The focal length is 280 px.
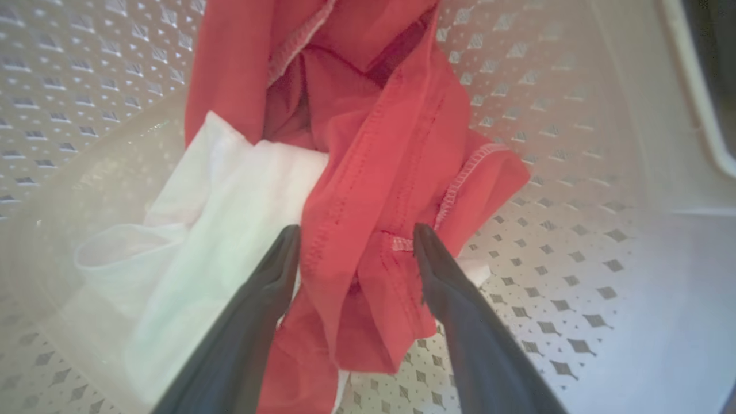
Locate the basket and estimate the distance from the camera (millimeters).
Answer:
(575, 258), 124 millimeters

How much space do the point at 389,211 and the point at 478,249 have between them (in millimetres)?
89

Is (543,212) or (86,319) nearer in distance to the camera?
(543,212)

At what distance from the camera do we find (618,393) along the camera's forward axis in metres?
0.101

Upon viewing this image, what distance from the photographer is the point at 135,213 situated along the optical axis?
0.155 m

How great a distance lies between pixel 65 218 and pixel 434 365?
0.207 m

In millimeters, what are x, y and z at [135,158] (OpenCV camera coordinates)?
(-121, -21, 145)

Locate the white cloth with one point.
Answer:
(219, 219)

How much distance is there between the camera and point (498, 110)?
0.404 ft

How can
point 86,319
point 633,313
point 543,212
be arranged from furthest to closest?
point 86,319, point 543,212, point 633,313

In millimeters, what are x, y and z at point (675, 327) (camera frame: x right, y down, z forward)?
(111, 46, 94)

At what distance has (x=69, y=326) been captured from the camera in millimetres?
150

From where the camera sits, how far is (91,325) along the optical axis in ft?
0.505

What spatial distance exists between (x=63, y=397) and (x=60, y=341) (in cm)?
3.1

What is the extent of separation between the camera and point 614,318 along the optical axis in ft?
0.363

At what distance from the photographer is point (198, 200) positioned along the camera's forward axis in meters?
0.115

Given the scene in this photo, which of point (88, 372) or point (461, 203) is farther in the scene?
point (88, 372)

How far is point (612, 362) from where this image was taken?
10.7 cm

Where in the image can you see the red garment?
[374,144]

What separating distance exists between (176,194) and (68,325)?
0.397ft
